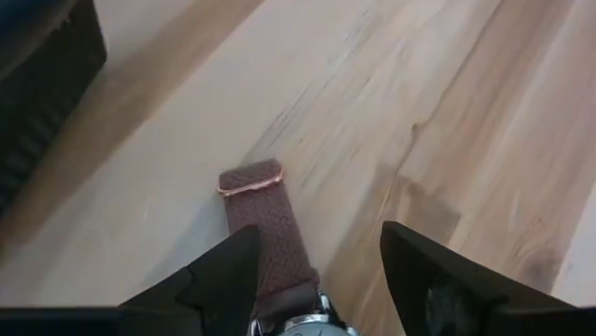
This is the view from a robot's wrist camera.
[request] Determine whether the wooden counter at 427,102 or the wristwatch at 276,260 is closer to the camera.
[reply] wristwatch
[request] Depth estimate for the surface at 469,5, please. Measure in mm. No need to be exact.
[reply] 179
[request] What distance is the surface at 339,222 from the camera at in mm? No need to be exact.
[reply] 133
